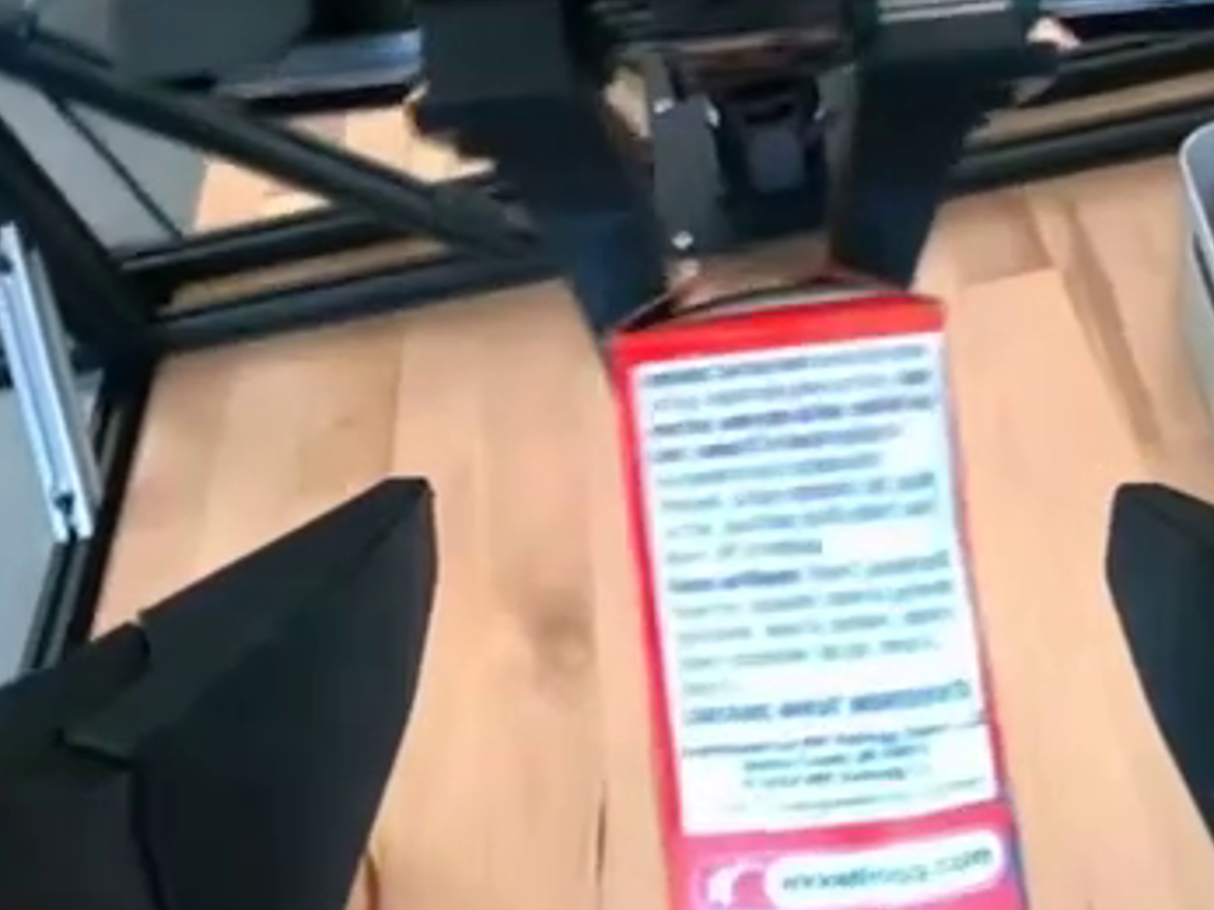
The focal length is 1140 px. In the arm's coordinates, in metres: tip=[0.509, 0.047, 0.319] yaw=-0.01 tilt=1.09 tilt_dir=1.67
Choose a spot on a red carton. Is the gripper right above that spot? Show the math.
Red carton: pixel (834, 789)
Spot straight below the gripper: (814, 640)
Error right in the picture ≈ 0.000 m
Error up in the picture ≈ -0.012 m
Picture right, in the arm's axes = (cos(yaw), sin(yaw)) = (cos(-0.01), sin(-0.01)) = (1.000, -0.010)
Picture up, in the arm's axes = (-sin(yaw), cos(yaw)) = (0.010, 1.000)
Move = error right × picture right + error up × picture up = 0.000 × (1.000, -0.010) + (-0.012) × (0.010, 1.000) = (0.000, -0.012) m
New position = tip + move = (0.509, 0.047) + (0.000, -0.012) = (0.509, 0.035) m
Length of the move = √(0.000² + (-0.012)²) = 0.012 m
Lined up (within 0.02 m)? 0.012 < 0.02, so yes
